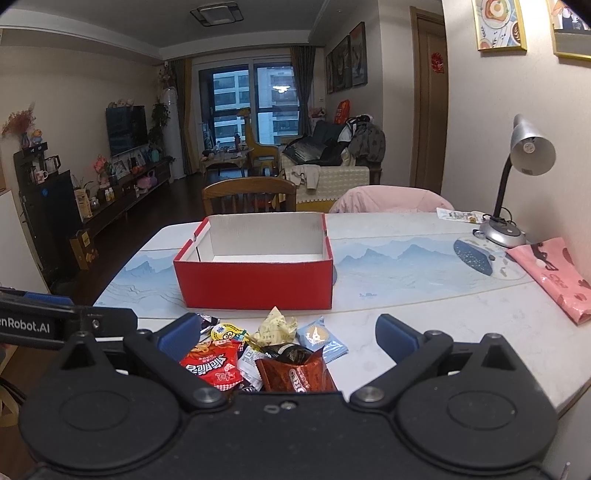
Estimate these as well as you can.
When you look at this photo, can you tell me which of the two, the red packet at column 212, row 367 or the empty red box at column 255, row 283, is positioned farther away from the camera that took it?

the empty red box

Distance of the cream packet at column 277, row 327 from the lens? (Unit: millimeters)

approximately 402 millimeters

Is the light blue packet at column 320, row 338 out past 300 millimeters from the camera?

yes

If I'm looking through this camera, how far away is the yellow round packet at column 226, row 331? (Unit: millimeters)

approximately 438 millimeters

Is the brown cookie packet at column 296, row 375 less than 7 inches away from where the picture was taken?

no

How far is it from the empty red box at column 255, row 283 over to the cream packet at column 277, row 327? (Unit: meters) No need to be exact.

approximately 0.10 meters

